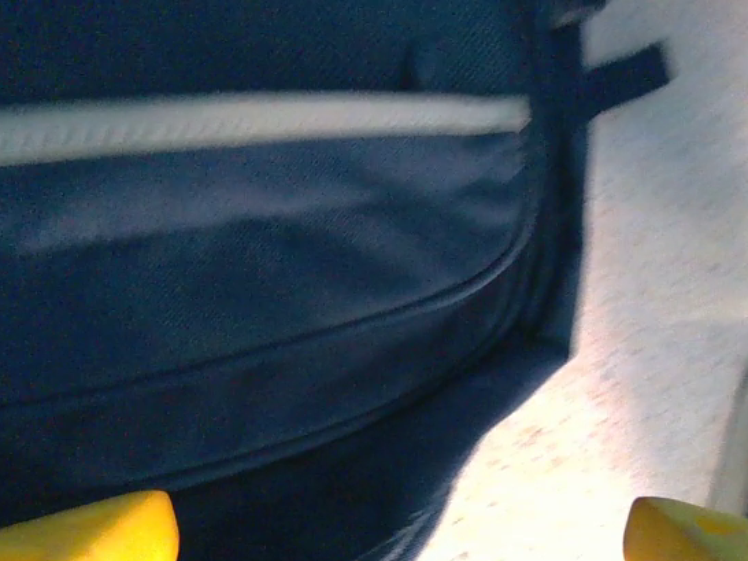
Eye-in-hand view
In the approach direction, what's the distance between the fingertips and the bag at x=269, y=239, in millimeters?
Looking down the gripper's axis, the fingertips are behind the bag by 65 mm.
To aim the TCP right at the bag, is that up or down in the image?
In the wrist camera image, pointing straight at the bag requires the gripper to move up.
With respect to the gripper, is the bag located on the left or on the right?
Aligning the TCP with the bag requires a shift to the left.
